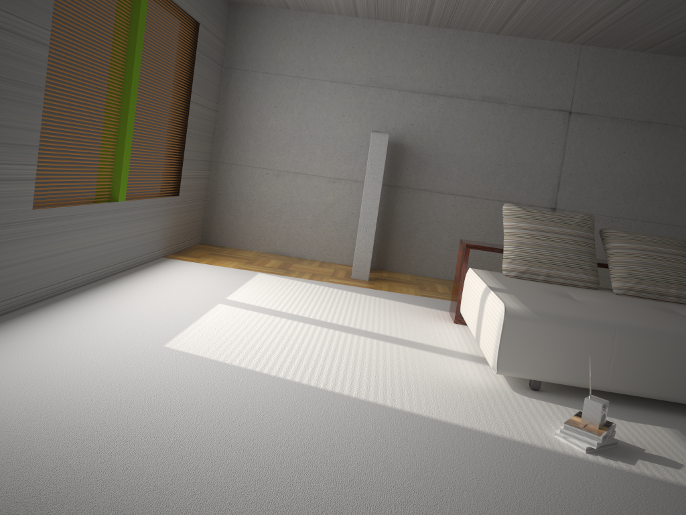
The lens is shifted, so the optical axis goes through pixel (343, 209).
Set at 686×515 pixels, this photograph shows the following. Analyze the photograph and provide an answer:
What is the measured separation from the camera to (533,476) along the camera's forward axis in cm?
257

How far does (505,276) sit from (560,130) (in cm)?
326

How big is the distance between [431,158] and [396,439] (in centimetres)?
516

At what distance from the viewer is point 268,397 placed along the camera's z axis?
304 cm

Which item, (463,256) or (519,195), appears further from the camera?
(519,195)

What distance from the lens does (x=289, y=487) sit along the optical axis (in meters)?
2.22

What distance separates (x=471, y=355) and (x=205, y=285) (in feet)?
8.02

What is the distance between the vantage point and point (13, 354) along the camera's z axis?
10.3ft

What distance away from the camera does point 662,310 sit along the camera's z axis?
4.28 metres

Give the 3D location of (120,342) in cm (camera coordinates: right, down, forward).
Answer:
(-134, 79, 355)

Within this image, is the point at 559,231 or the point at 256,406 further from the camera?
the point at 559,231

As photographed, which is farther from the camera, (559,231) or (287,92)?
(287,92)

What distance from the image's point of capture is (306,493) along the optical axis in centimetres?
219

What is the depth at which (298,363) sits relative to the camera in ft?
11.8

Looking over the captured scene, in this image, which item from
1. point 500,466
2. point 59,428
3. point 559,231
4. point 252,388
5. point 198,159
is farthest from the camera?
point 198,159

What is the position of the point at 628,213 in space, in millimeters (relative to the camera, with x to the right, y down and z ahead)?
(3565, 44, 7406)

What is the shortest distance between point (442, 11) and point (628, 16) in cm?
193

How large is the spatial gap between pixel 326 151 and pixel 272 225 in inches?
47.0

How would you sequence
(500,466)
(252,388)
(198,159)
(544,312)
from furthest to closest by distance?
1. (198,159)
2. (544,312)
3. (252,388)
4. (500,466)

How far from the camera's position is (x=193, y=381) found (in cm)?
310

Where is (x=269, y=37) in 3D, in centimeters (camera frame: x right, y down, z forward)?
(-94, -222, 760)

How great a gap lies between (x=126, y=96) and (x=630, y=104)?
19.3 ft

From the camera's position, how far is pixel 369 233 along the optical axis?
6691 mm
